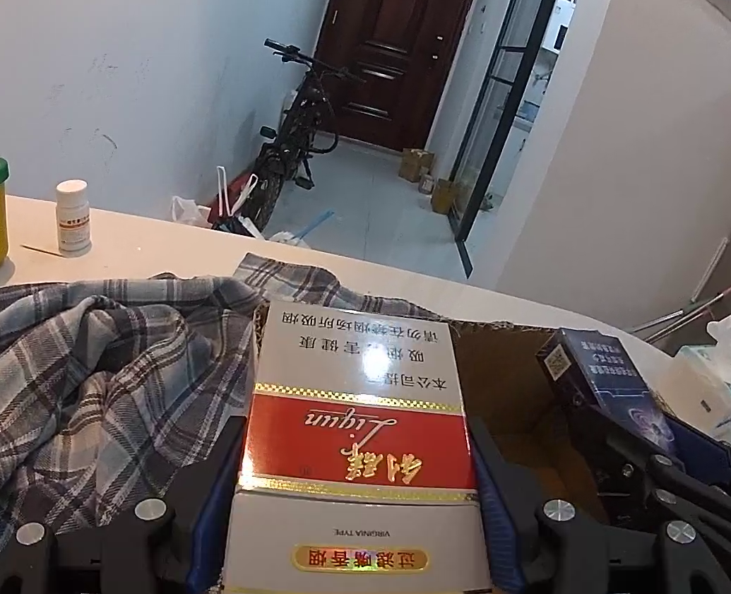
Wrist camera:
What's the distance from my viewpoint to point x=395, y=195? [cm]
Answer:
298.3 centimetres.
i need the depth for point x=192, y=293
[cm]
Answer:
26.9 centimetres.
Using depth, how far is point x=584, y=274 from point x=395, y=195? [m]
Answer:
1.713 metres.
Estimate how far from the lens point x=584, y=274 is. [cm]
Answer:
151.5 centimetres.
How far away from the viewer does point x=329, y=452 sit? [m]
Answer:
0.093 metres.
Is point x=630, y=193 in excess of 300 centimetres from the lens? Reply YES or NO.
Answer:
NO.
